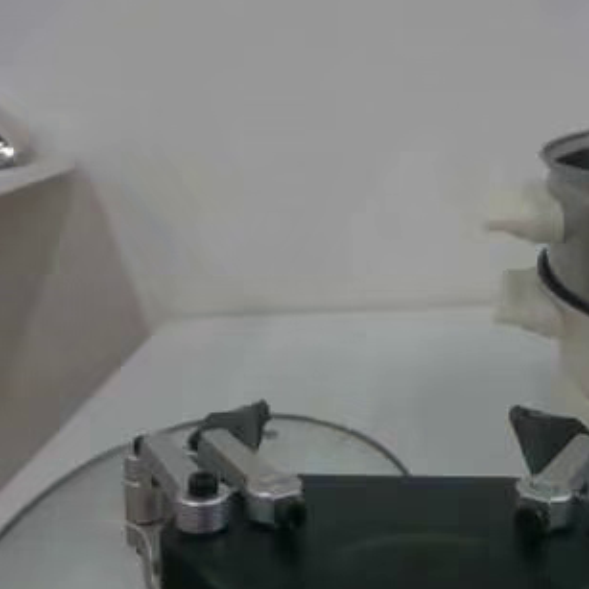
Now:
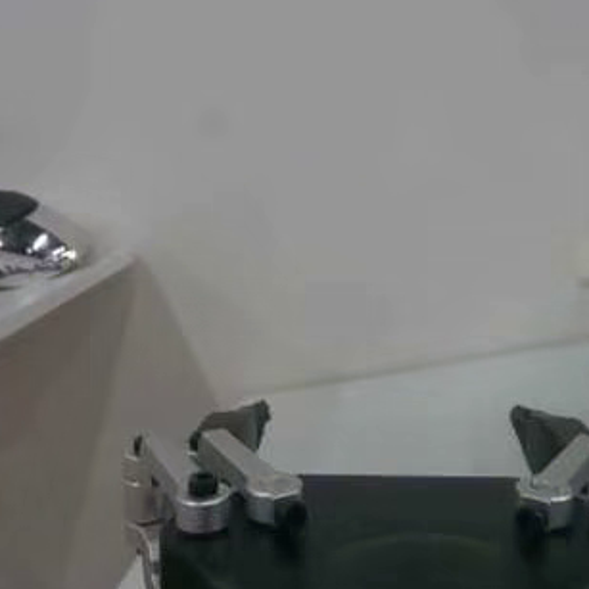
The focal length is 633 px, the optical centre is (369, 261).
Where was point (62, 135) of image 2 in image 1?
[12, 29]
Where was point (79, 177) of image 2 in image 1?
[26, 75]
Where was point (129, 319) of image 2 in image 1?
[63, 227]
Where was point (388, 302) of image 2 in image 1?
[322, 242]
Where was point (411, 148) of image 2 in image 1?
[363, 94]
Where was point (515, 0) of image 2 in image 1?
out of view
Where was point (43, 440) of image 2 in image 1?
out of view
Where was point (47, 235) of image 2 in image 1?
out of view
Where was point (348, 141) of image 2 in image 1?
[302, 77]
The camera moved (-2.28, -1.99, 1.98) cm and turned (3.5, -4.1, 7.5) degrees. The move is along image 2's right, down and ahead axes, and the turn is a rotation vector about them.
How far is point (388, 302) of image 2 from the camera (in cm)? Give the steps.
In image 1: (322, 242)
Lens distortion: small
With the camera's turn undone = (322, 242) rotated by (-3.5, 4.1, -7.5) degrees = (368, 284)
Shift in x = 368 − 388 = -20 px
Pixels from centre = 368 − 369 = -1 px
Depth = (focal length × move right − pixels from centre × move ahead) ÷ shift = (633 × (-2.28) − (-1) × 1.98) ÷ (-20) = (-1443.24 − (-1.98)) ÷ (-20) = -1441.26 ÷ (-20) = 72.1 cm
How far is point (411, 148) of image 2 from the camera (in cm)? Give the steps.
In image 1: (363, 94)
Lens distortion: small
With the camera's turn undone = (363, 94) rotated by (-3.5, 4.1, -7.5) degrees = (389, 134)
Shift in x = 389 − 411 = -22 px
Pixels from centre = 389 − 369 = 20 px
Depth = (focal length × move right − pixels from centre × move ahead) ÷ shift = (633 × (-2.28) − 20 × 1.98) ÷ (-22) = (-1443.24 − 39.6) ÷ (-22) = -1482.84 ÷ (-22) = 67.4 cm
